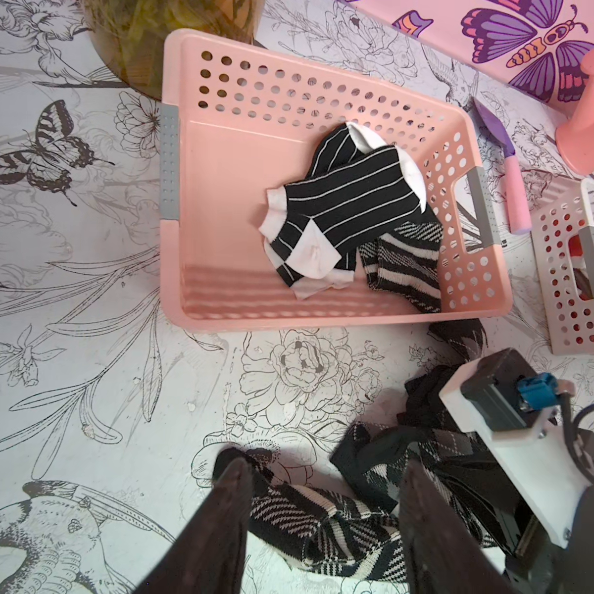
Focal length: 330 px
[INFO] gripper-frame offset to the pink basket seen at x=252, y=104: left 3 inches, up 4 inches, forward 11 inches
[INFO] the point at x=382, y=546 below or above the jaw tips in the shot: below
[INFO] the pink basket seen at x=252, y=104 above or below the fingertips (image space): above
